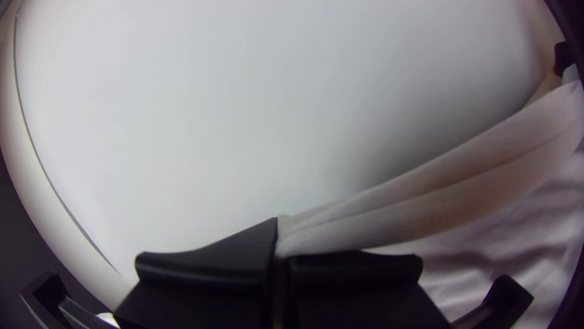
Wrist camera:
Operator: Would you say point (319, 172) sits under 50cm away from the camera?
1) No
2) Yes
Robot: 2
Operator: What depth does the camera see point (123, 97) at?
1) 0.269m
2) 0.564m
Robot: 1
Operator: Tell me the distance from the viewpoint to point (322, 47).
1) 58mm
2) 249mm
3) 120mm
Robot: 2
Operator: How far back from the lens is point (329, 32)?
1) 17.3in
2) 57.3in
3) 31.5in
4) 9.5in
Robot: 4
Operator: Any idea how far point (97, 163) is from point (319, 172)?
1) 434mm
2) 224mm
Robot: 1
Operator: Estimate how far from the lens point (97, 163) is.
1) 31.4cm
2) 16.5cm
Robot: 1
